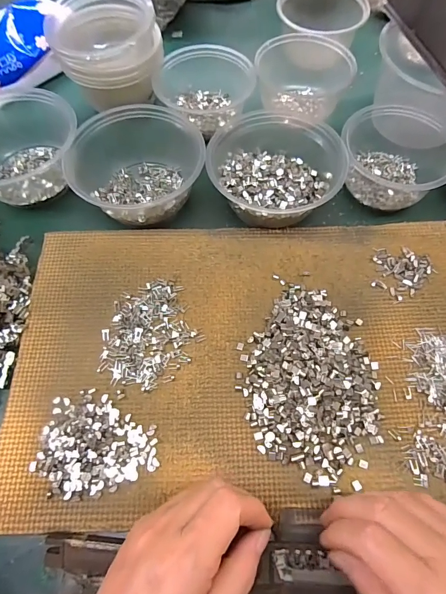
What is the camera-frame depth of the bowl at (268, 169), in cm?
38.4
